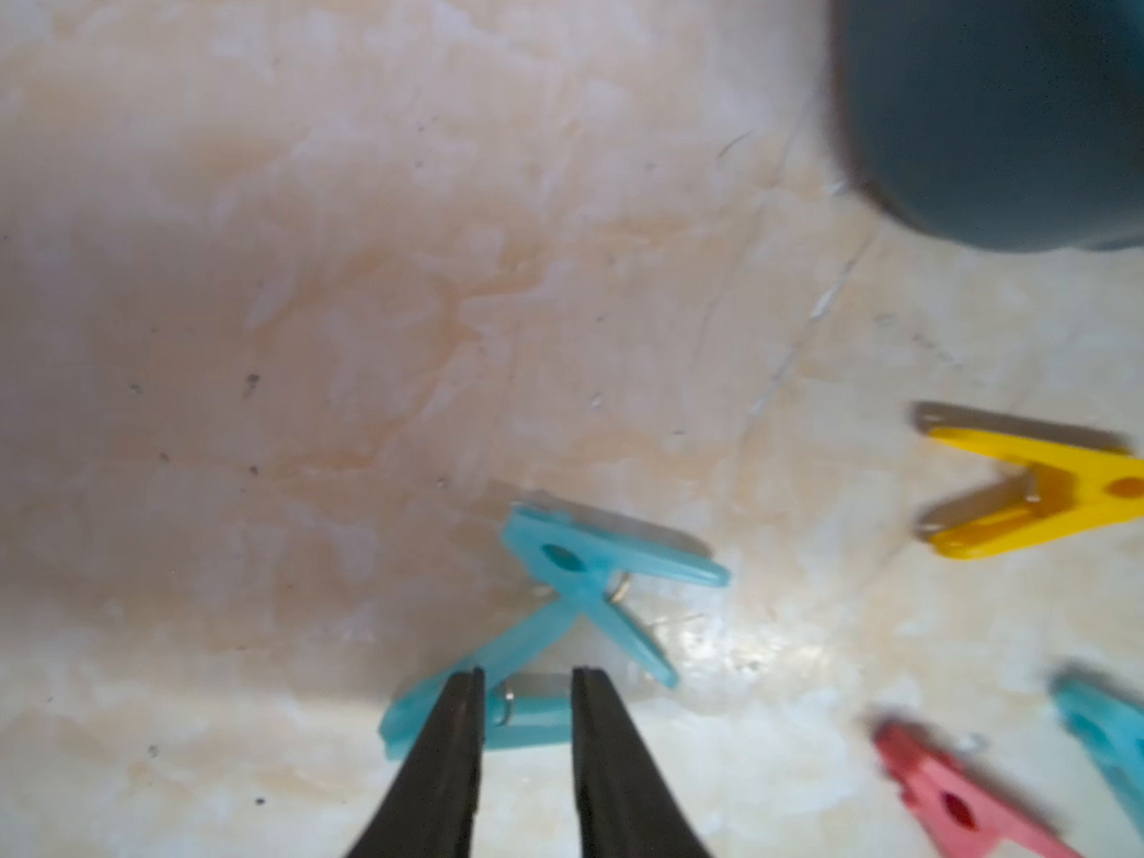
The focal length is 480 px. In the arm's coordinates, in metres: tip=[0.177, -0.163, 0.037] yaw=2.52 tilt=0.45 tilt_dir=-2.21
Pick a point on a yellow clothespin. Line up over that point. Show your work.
Yellow clothespin: pixel (1095, 490)
Spot straight below the gripper: (523, 630)
Gap right in the picture ≈ 0.135 m
Gap up in the picture ≈ 0.035 m
Picture right, in the arm's axes = (cos(yaw), sin(yaw)) = (cos(2.52), sin(2.52)) = (-0.813, 0.582)
Picture up, in the arm's axes = (-sin(yaw), cos(yaw)) = (-0.582, -0.813)
Move = gap right × picture right + gap up × picture up = 0.135 × (-0.813, 0.582) + 0.035 × (-0.582, -0.813) = (-0.130, 0.050) m
New position = tip + move = (0.177, -0.163) + (-0.130, 0.050) = (0.047, -0.113) m
Length of the move = √((-0.130)² + 0.050²) = 0.139 m
Lined up already (within 0.02 m)? 0.139 ≥ 0.02, so no
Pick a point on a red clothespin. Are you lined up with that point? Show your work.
Red clothespin: pixel (967, 820)
Spot straight below the gripper: (523, 630)
Gap right in the picture ≈ 0.109 m
Gap up in the picture ≈ -0.042 m
Picture right, in the arm's axes = (cos(yaw), sin(yaw)) = (cos(2.52), sin(2.52)) = (-0.813, 0.582)
Picture up, in the arm's axes = (-sin(yaw), cos(yaw)) = (-0.582, -0.813)
Move = gap right × picture right + gap up × picture up = 0.109 × (-0.813, 0.582) + (-0.042) × (-0.582, -0.813) = (-0.064, 0.098) m
New position = tip + move = (0.177, -0.163) + (-0.064, 0.098) = (0.113, -0.065) m
Length of the move = √((-0.064)² + 0.098²) = 0.117 m
Lined up (within 0.02 m)? 0.117 ≥ 0.02, so no
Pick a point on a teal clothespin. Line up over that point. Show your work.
Teal clothespin: pixel (570, 555)
Spot straight below the gripper: (523, 630)
Gap right in the picture ≈ 0.012 m
Gap up in the picture ≈ 0.020 m
Picture right, in the arm's axes = (cos(yaw), sin(yaw)) = (cos(2.52), sin(2.52)) = (-0.813, 0.582)
Picture up, in the arm's axes = (-sin(yaw), cos(yaw)) = (-0.582, -0.813)
Move = gap right × picture right + gap up × picture up = 0.012 × (-0.813, 0.582) + 0.020 × (-0.582, -0.813) = (-0.021, -0.009) m
New position = tip + move = (0.177, -0.163) + (-0.021, -0.009) = (0.156, -0.172) m
Length of the move = √((-0.021)² + (-0.009)²) = 0.023 m
Lined up already (within 0.02 m)? 0.023 ≥ 0.02, so no
